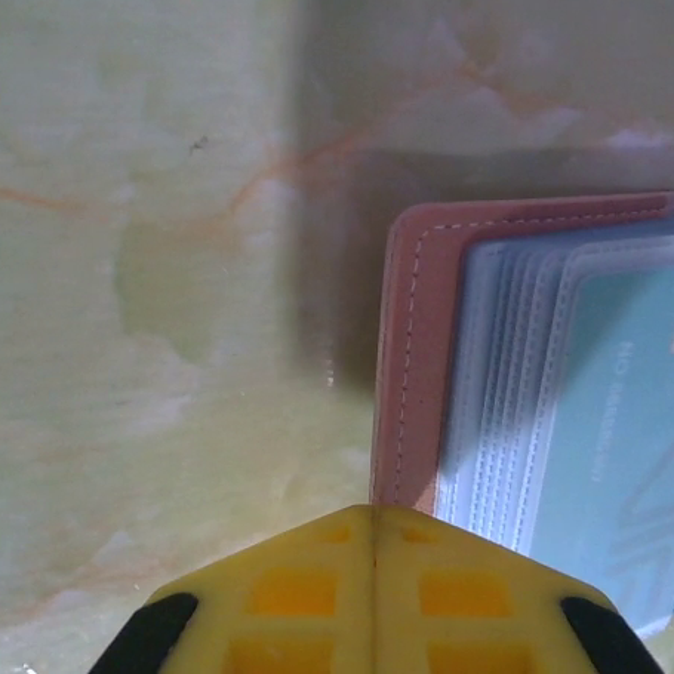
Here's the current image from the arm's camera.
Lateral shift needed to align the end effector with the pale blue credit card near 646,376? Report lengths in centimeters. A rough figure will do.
4 centimeters right.
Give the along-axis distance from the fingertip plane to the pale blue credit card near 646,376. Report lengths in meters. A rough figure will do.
0.01 meters.
